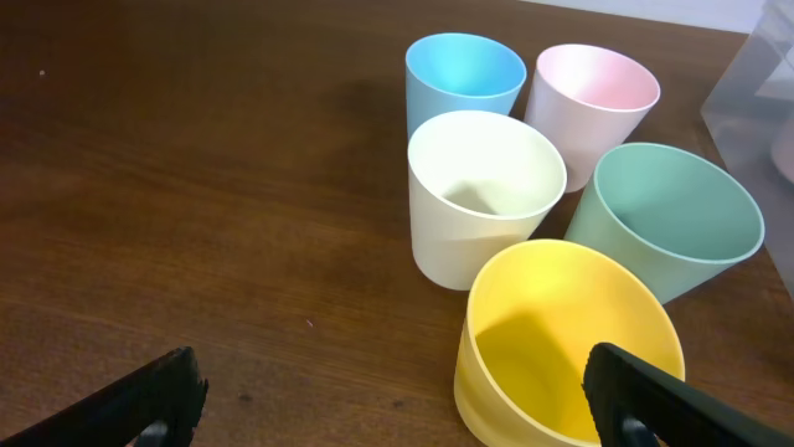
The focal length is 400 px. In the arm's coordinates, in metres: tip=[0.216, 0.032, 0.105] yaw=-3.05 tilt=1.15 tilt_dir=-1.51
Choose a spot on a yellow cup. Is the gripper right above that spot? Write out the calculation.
Yellow cup: pixel (558, 299)
Going straight down, the gripper lands: below the picture
Gap right in the picture ~ 0.079 m
Gap up in the picture ~ 0.057 m
Picture right, in the arm's axes = (cos(yaw), sin(yaw)) = (cos(-3.05), sin(-3.05)) = (-0.996, -0.091)
Picture up, in the arm's axes = (-sin(yaw), cos(yaw)) = (0.091, -0.996)
Move = gap right * picture right + gap up * picture up = 0.079 * (-0.996, -0.091) + 0.057 * (0.091, -0.996) = (-0.073, -0.064) m
Goal = tip + move = (0.216, 0.032) + (-0.073, -0.064) = (0.143, -0.032) m
Distance to move = sqrt((-0.073)**2 + (-0.064)**2) = 0.097 m
Lined up (within 0.02 m)? 0.097 >= 0.02, so no
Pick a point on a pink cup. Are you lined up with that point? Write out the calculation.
Pink cup: pixel (604, 88)
Going straight down, the gripper lands: below the picture
Gap right in the picture ~ 0.149 m
Gap up in the picture ~ 0.220 m
Picture right, in the arm's axes = (cos(yaw), sin(yaw)) = (cos(-3.05), sin(-3.05)) = (-0.996, -0.091)
Picture up, in the arm's axes = (-sin(yaw), cos(yaw)) = (0.091, -0.996)
Move = gap right * picture right + gap up * picture up = 0.149 * (-0.996, -0.091) + 0.220 * (0.091, -0.996) = (-0.128, -0.233) m
Goal = tip + move = (0.216, 0.032) + (-0.128, -0.233) = (0.088, -0.201) m
Distance to move = sqrt((-0.128)**2 + (-0.233)**2) = 0.266 m
Lined up (within 0.02 m)? 0.266 >= 0.02, so no
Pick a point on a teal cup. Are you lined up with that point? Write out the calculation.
Teal cup: pixel (668, 216)
Going straight down, the gripper lands: below the picture
Gap right in the picture ~ 0.160 m
Gap up in the picture ~ 0.117 m
Picture right, in the arm's axes = (cos(yaw), sin(yaw)) = (cos(-3.05), sin(-3.05)) = (-0.996, -0.091)
Picture up, in the arm's axes = (-sin(yaw), cos(yaw)) = (0.091, -0.996)
Move = gap right * picture right + gap up * picture up = 0.160 * (-0.996, -0.091) + 0.117 * (0.091, -0.996) = (-0.149, -0.131) m
Goal = tip + move = (0.216, 0.032) + (-0.149, -0.131) = (0.067, -0.099) m
Distance to move = sqrt((-0.149)**2 + (-0.131)**2) = 0.198 m
Lined up (within 0.02 m)? 0.198 >= 0.02, so no
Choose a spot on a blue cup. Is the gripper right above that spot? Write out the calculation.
Blue cup: pixel (464, 70)
Going straight down, the gripper lands: below the picture
Gap right in the picture ~ 0.049 m
Gap up in the picture ~ 0.231 m
Picture right, in the arm's axes = (cos(yaw), sin(yaw)) = (cos(-3.05), sin(-3.05)) = (-0.996, -0.091)
Picture up, in the arm's axes = (-sin(yaw), cos(yaw)) = (0.091, -0.996)
Move = gap right * picture right + gap up * picture up = 0.049 * (-0.996, -0.091) + 0.231 * (0.091, -0.996) = (-0.028, -0.235) m
Goal = tip + move = (0.216, 0.032) + (-0.028, -0.235) = (0.188, -0.203) m
Distance to move = sqrt((-0.028)**2 + (-0.235)**2) = 0.237 m
Lined up (within 0.02 m)? 0.237 >= 0.02, so no
